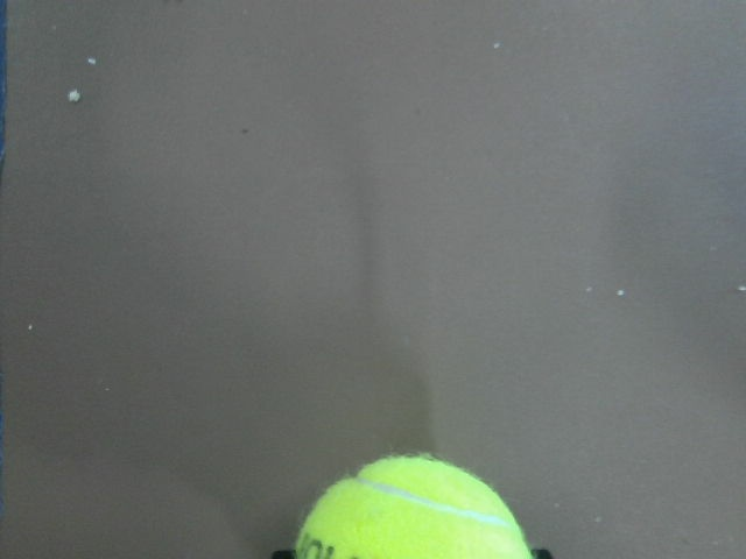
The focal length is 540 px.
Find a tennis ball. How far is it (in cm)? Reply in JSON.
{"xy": [410, 507], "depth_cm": 14.0}
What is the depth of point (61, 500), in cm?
18.5
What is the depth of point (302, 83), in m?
0.187
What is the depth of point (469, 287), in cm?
19.1
